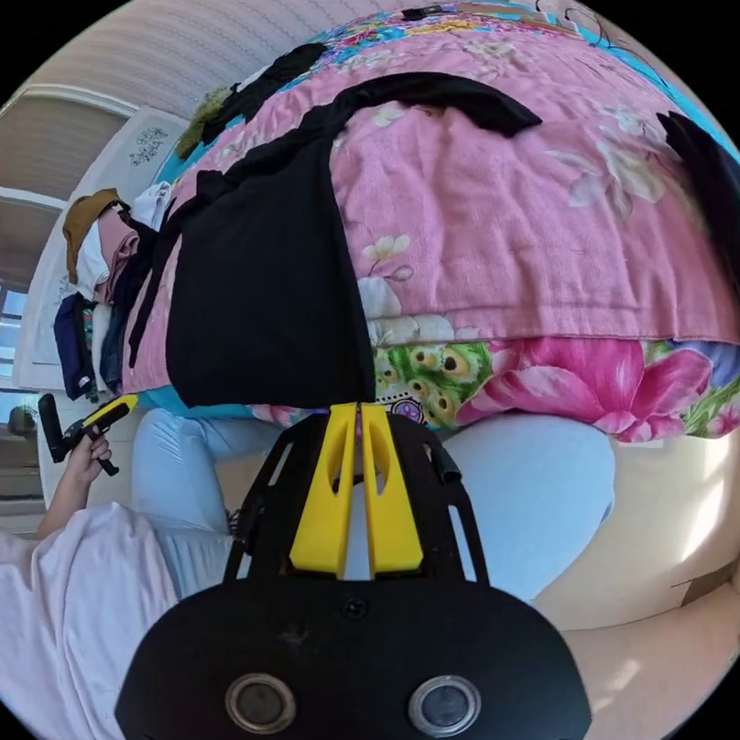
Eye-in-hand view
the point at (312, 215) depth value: 38cm.
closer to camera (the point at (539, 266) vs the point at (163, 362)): The point at (539, 266).
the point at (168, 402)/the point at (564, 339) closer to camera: The point at (564, 339).
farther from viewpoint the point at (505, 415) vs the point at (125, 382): The point at (125, 382).
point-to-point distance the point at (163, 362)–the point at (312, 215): 64cm.
